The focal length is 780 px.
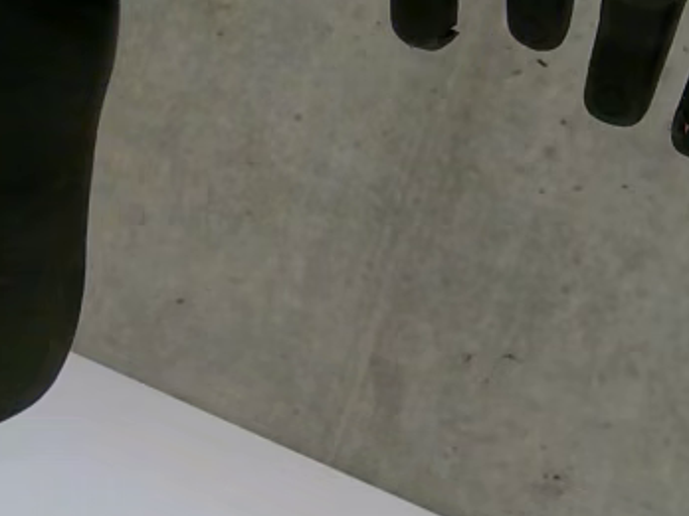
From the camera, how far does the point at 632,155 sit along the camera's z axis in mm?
664

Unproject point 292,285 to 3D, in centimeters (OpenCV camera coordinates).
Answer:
(-5.1, 2.8, 78.3)

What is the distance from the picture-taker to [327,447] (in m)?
0.770

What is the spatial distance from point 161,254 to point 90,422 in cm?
20.3

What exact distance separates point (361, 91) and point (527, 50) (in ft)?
0.523

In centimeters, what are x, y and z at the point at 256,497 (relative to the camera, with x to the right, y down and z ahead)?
(-7.5, 20.4, 65.7)

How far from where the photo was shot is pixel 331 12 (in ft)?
2.516

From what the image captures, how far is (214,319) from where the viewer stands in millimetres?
817

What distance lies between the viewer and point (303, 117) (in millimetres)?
778

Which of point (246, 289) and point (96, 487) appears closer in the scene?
point (96, 487)

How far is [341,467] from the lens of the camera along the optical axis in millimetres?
764

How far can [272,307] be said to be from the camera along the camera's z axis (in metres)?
0.792

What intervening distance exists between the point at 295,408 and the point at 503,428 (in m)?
0.211

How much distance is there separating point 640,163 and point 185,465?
474 millimetres

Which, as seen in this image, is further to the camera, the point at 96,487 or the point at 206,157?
the point at 206,157

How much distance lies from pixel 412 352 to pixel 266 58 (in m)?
0.325

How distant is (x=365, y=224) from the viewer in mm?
755

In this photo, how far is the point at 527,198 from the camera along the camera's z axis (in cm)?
69.7

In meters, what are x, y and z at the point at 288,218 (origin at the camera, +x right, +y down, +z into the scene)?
(-0.055, -0.038, 0.785)

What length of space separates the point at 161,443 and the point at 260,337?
14.9 centimetres
